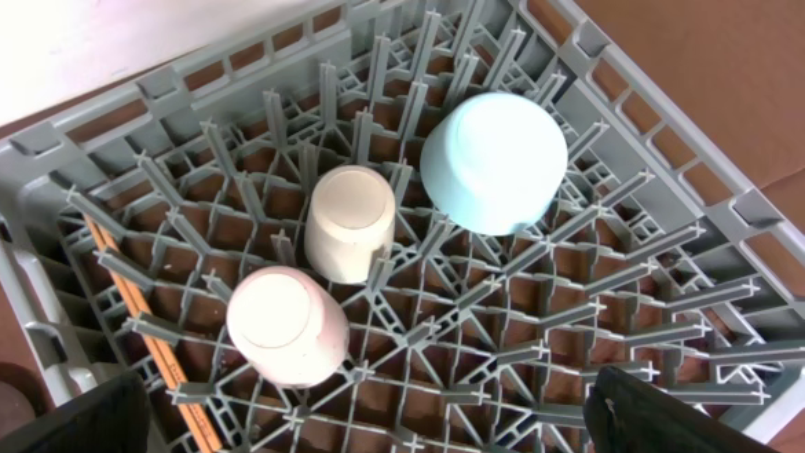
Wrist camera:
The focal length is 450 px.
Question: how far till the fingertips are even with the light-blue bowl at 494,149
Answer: 27 centimeters.

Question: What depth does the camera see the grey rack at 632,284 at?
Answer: 39 centimeters.

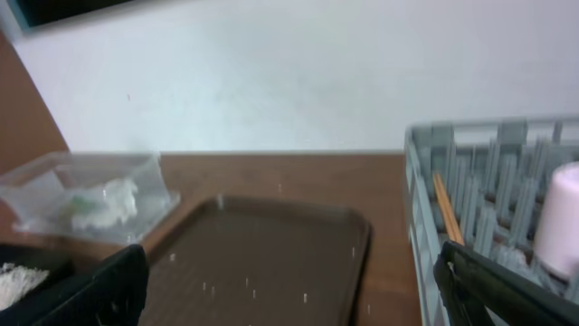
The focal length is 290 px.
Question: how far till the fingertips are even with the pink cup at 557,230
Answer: 13 centimeters.

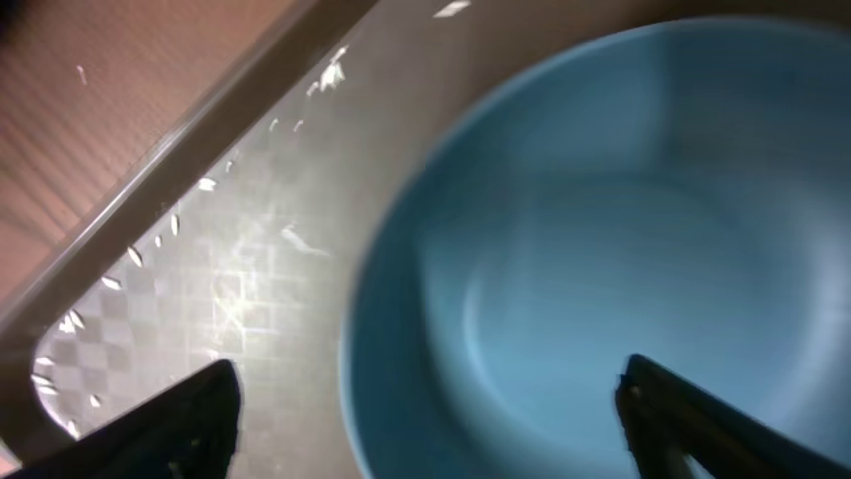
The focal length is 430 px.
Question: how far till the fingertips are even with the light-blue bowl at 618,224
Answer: 9 centimeters.

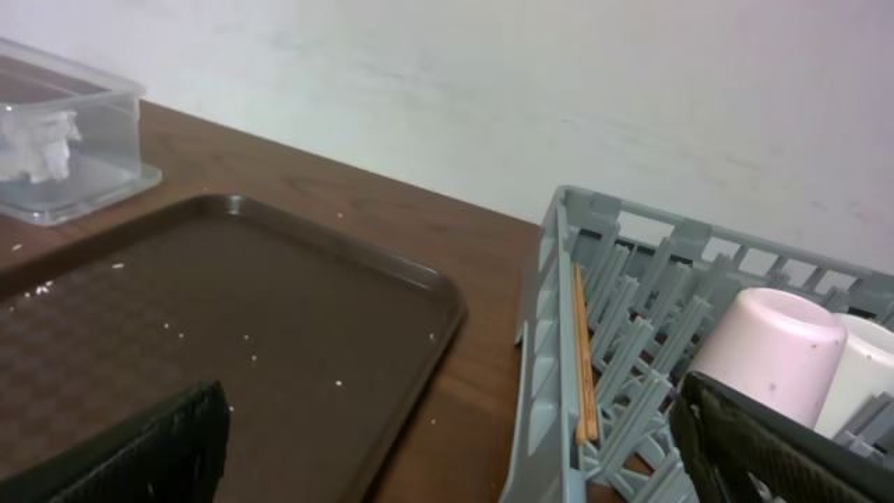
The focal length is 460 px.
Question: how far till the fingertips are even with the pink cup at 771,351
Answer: 14 centimeters.

